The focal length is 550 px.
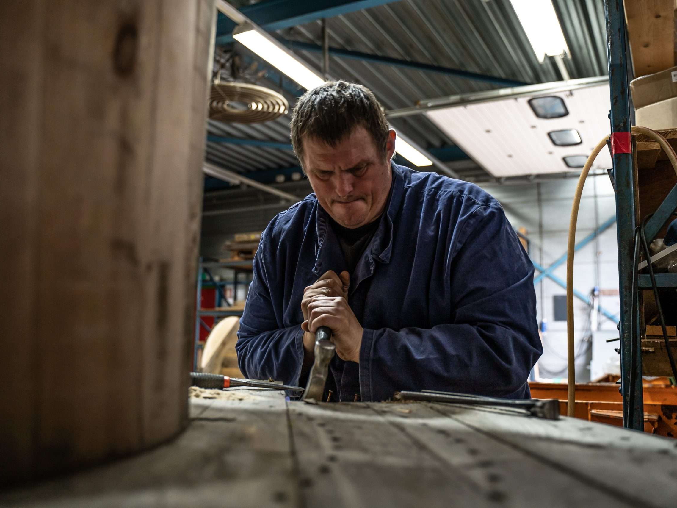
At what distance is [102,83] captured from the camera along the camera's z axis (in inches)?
22.5

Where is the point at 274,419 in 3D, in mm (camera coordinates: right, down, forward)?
(-92, 238, 792)

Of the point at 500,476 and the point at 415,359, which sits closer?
the point at 500,476

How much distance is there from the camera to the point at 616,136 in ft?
7.28

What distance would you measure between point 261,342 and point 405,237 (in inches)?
24.7

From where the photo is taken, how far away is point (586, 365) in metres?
9.46

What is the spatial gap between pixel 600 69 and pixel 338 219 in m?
6.71

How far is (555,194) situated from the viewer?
10.4 metres

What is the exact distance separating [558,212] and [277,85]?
6.00m

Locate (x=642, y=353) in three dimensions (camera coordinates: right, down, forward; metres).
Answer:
(1.31, 0.43, 2.32)

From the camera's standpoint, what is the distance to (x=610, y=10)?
228 cm

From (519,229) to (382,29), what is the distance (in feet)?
16.9

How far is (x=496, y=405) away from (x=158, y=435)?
1.88 ft

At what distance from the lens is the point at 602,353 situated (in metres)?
9.00

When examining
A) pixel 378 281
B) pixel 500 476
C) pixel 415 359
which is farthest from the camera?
pixel 378 281

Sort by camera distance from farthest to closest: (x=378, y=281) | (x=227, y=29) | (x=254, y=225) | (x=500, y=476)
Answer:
(x=254, y=225)
(x=227, y=29)
(x=378, y=281)
(x=500, y=476)

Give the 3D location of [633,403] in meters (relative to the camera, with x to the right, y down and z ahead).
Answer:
(1.18, 0.60, 2.16)

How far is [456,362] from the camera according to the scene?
1.47 metres

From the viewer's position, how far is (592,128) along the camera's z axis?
6.50 m

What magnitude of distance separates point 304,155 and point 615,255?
934 centimetres

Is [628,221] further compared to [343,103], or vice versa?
[628,221]

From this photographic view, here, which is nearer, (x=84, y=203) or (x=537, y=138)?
(x=84, y=203)

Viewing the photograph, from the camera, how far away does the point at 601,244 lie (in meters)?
9.73
